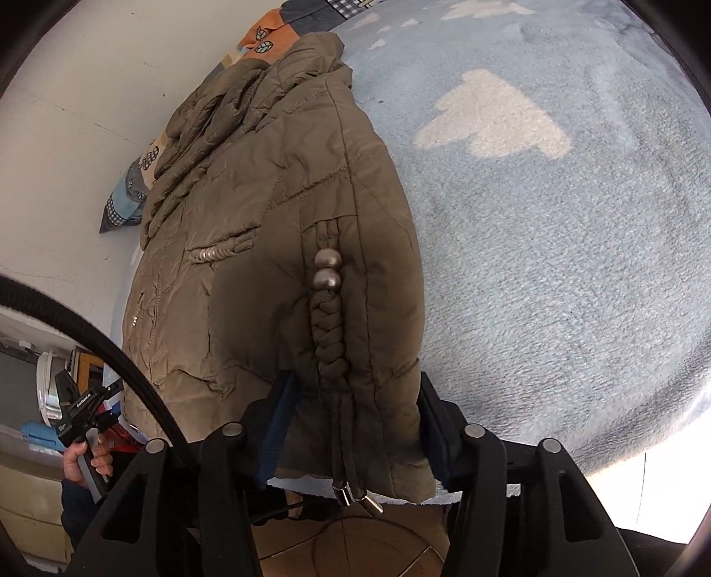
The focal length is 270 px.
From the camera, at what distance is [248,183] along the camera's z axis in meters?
0.174

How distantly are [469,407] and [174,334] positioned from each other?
0.701ft

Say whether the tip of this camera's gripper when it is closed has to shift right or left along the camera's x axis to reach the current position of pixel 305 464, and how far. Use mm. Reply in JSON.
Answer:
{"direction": "left", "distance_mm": 24}

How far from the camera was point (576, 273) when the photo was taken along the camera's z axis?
8.1cm

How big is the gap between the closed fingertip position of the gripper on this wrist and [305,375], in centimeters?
2.7

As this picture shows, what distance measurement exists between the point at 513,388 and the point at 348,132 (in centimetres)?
14.7

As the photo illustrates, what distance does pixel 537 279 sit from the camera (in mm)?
91

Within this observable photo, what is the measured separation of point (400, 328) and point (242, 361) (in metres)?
0.090

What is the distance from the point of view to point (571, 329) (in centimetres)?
8.1

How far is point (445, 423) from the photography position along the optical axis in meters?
0.079

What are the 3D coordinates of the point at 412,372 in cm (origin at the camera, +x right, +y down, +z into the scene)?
(2.2, 2.4, 9.4)

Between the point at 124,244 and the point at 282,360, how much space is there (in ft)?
4.068

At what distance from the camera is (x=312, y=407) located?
11.2 cm

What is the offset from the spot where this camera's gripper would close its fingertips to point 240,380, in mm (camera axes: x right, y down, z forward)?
(-62, 4, 9)

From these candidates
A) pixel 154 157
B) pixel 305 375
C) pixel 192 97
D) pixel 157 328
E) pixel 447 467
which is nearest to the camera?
pixel 447 467

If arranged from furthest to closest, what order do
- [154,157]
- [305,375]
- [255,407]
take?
[154,157] > [305,375] > [255,407]

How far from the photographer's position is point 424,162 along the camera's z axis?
13.3cm

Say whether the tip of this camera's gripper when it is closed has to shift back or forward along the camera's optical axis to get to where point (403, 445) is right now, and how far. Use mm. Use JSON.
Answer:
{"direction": "back", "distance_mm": 38}

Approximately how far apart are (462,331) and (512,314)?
0.074 ft

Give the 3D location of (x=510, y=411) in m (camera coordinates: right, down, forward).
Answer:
(0.066, 0.044, 0.093)

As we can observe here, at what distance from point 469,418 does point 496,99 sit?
17.9 centimetres

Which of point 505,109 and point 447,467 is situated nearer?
point 447,467

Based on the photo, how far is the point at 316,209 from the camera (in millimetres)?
120

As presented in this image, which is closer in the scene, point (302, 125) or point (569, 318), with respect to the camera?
point (569, 318)

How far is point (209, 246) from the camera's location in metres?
0.187

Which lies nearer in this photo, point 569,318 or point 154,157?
point 569,318

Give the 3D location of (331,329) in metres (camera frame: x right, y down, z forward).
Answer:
(-0.007, 0.009, 0.106)
